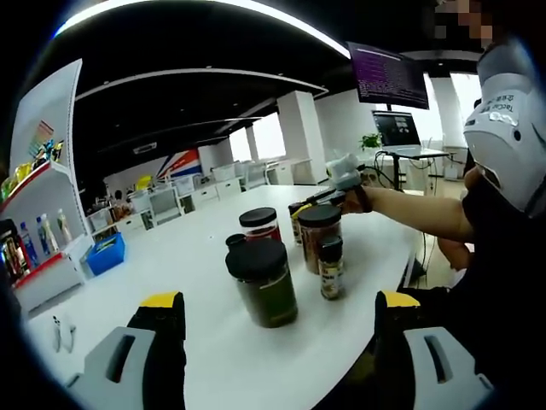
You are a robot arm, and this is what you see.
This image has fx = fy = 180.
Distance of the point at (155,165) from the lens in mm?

5661 millimeters

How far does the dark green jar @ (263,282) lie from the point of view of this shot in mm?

206 millimeters

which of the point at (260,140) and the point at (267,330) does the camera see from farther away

the point at (260,140)

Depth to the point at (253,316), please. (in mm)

236 millimeters

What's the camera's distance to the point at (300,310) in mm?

263 millimeters

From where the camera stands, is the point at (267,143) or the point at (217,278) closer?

the point at (217,278)

